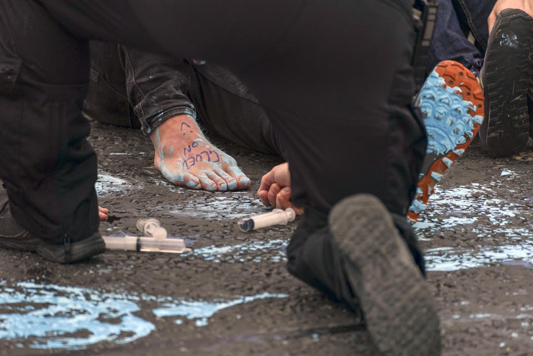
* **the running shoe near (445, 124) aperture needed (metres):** 0.1
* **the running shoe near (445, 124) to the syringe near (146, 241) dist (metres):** 0.5
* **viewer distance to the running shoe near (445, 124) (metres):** 1.6
